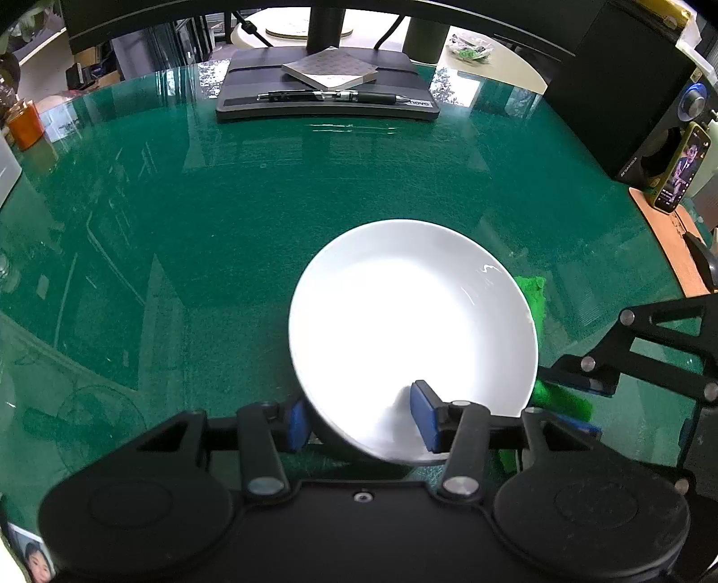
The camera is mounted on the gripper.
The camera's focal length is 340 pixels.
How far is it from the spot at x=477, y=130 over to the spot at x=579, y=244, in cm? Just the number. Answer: 16.1
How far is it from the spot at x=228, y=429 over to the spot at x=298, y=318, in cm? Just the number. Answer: 5.0
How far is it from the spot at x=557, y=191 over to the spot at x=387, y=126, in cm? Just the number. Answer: 18.3
